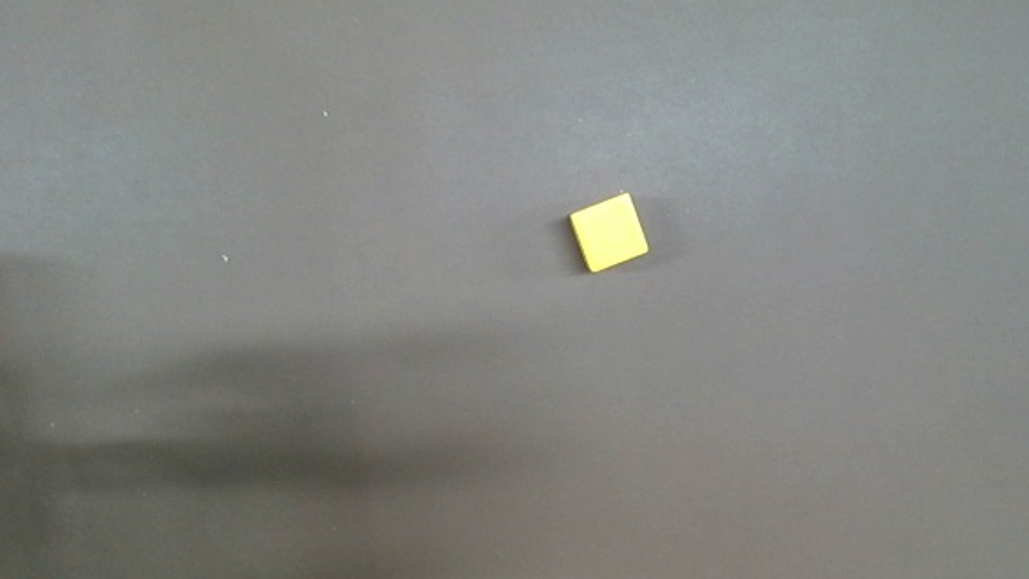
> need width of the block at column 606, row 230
The block at column 606, row 230: about 5.5 centimeters.
